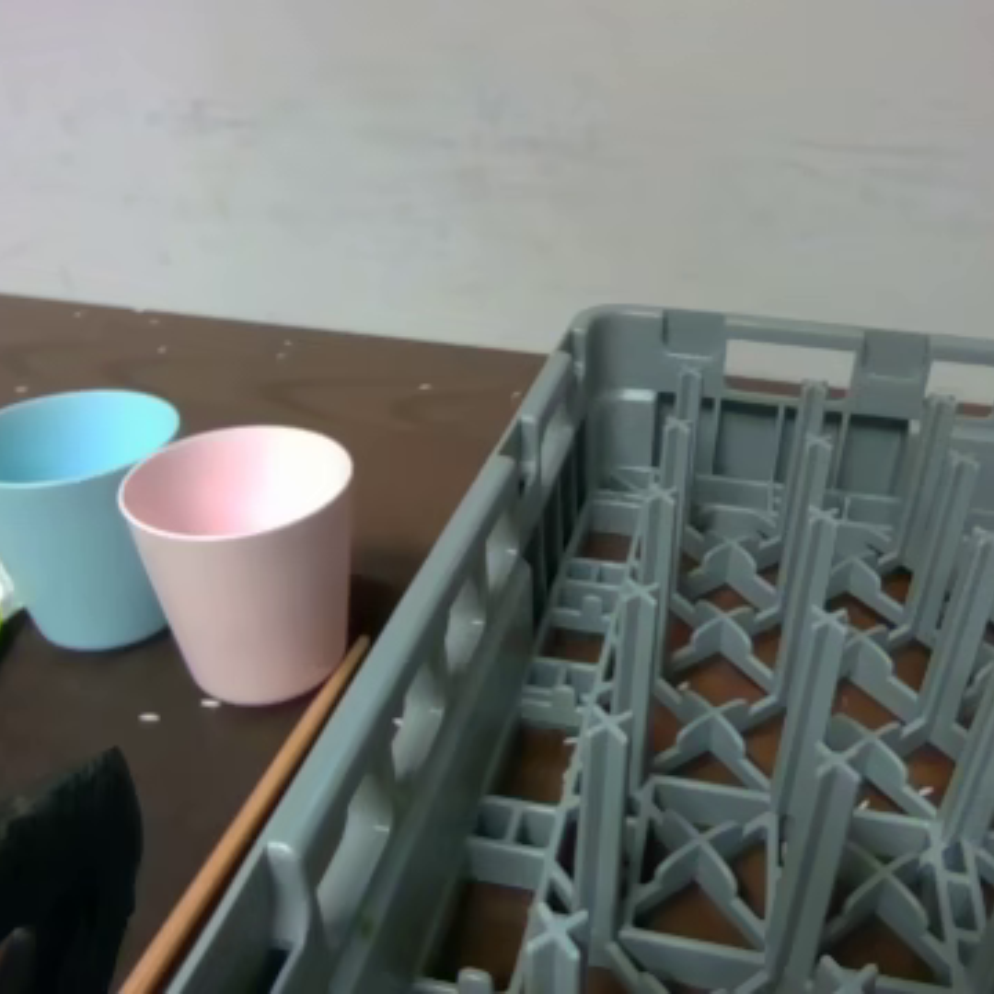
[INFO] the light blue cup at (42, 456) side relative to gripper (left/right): left
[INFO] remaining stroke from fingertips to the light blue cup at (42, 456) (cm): 24.8
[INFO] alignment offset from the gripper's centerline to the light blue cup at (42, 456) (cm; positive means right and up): [-21.9, -6.0]
